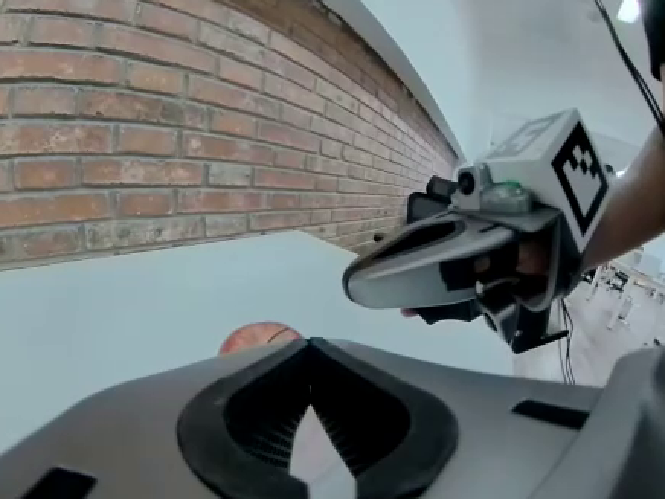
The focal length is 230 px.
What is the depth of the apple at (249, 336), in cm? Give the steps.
Actual size: about 5.3 cm
Endpoints: (222, 342), (291, 328)
Size in the image = sqrt((291 - 222)^2 + (342 - 328)^2) = 70 px
Depth = focal length * actual size / size in the image = 230 * 5.3 / 70 = 17.4 cm
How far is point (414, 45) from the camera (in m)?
0.696
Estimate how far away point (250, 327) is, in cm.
16.8
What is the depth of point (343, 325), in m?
0.318
